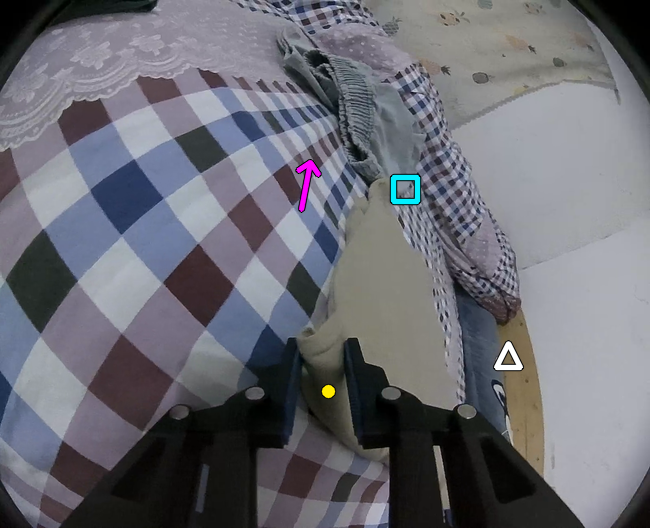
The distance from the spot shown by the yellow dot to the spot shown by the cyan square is 530 millimeters.
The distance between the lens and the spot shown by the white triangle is 1024 millimeters.
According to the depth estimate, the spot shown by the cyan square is 533 millimeters from the camera.
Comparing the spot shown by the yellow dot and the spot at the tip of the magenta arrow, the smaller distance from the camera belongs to the spot shown by the yellow dot.
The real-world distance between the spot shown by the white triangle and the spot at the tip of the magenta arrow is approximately 1399 millimeters.
